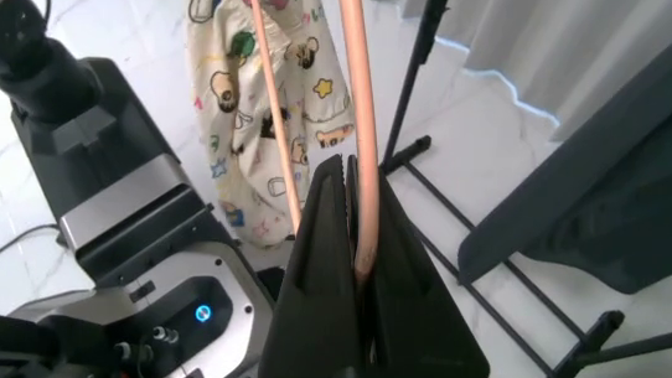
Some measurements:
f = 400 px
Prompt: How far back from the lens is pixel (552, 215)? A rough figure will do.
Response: It's about 24 in away.

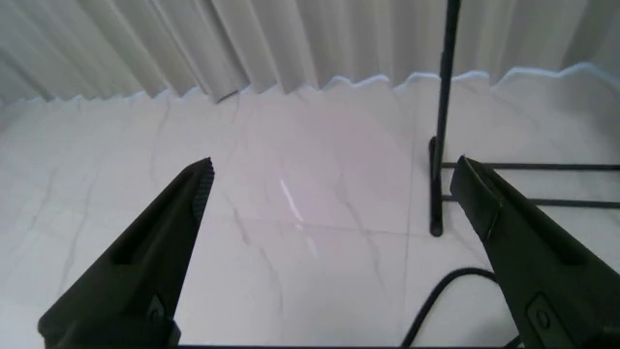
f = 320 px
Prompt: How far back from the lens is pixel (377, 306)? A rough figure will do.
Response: It's about 36 in away.

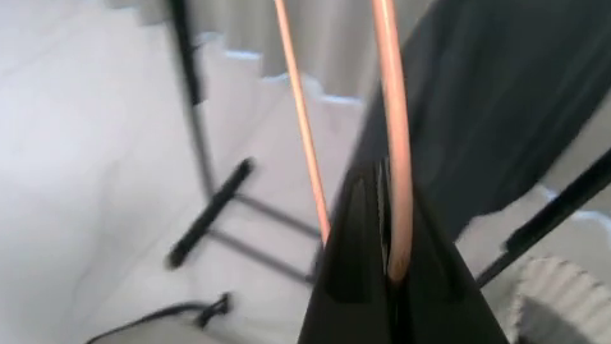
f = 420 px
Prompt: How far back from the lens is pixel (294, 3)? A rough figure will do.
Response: It's about 54 in away.

